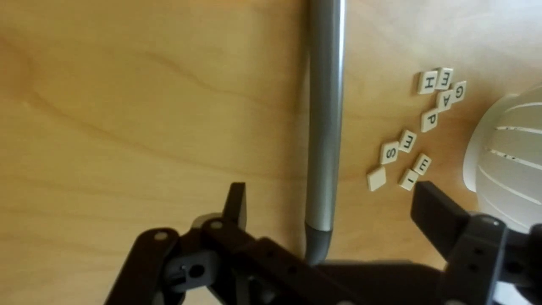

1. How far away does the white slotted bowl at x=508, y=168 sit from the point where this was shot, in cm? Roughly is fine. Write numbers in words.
twenty-eight centimetres
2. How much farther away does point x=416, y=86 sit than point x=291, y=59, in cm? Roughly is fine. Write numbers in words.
seven centimetres
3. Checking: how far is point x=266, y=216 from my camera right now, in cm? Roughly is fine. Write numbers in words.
twenty-three centimetres
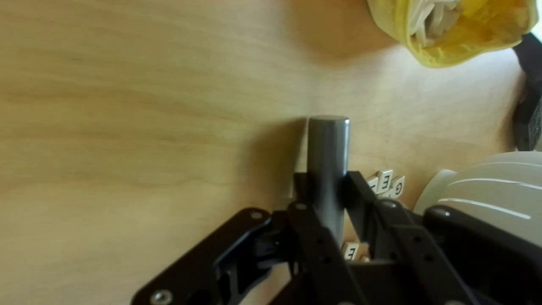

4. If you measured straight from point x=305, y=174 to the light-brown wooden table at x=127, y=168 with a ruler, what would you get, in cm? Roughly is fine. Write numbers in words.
eight centimetres
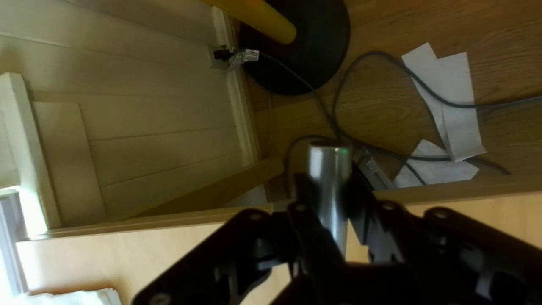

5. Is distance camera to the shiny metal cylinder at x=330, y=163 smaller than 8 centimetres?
no
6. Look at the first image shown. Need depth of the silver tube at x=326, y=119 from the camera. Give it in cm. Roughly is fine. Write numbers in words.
twenty centimetres
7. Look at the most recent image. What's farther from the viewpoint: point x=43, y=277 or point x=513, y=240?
point x=43, y=277
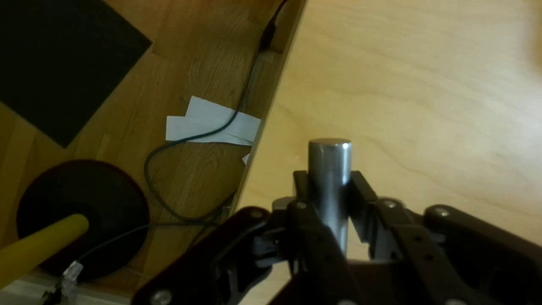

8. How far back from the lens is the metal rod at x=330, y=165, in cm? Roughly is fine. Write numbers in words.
fifteen centimetres
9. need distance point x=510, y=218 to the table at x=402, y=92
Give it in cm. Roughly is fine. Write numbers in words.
fifteen centimetres
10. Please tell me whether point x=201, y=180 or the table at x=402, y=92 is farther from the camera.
point x=201, y=180
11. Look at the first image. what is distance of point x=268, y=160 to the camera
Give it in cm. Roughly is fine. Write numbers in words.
twenty-two centimetres
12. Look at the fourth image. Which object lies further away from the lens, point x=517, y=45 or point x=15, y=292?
point x=15, y=292
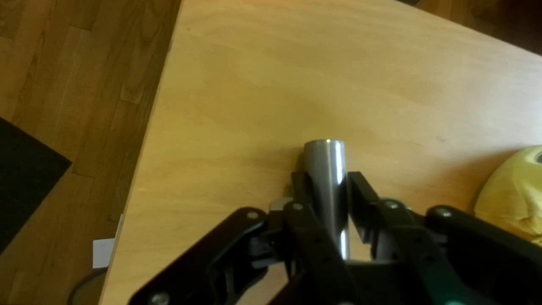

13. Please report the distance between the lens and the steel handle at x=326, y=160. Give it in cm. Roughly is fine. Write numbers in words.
sixteen centimetres
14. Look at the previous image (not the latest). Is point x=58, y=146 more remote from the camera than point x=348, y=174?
yes
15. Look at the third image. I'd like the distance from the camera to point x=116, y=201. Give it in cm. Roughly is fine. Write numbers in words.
fifty-five centimetres
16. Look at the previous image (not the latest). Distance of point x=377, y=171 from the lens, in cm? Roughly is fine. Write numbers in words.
twenty-five centimetres
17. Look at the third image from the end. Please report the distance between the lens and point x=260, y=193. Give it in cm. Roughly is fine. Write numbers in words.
ninety-eight centimetres
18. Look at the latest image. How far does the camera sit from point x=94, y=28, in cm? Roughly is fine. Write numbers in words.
eighty-four centimetres
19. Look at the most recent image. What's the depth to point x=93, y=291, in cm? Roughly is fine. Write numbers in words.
eighty centimetres
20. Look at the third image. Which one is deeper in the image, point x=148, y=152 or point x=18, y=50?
point x=148, y=152
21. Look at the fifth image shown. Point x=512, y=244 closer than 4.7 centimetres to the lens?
no
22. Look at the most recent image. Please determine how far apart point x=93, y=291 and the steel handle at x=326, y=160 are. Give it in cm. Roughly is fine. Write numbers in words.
eighty-eight centimetres
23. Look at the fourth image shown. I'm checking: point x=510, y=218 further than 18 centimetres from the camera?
yes
